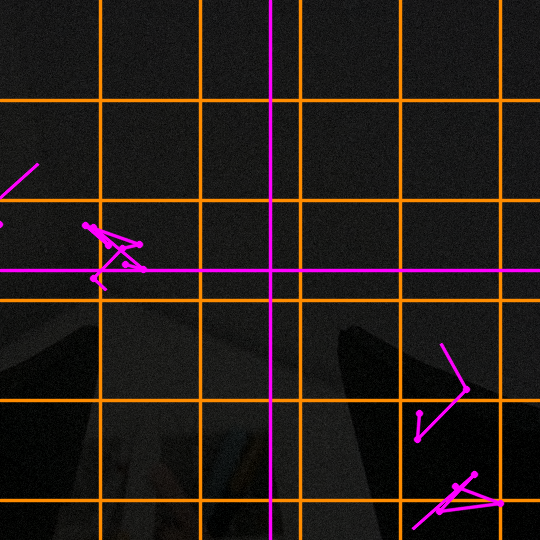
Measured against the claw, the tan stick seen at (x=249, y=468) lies right.
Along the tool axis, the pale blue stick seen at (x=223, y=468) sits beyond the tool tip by 1.7 centimetres.
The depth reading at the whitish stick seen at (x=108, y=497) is 28.6 centimetres.
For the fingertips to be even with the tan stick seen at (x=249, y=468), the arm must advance 1.5 centimetres.
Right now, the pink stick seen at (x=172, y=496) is 16.6 centimetres from the gripper tips.
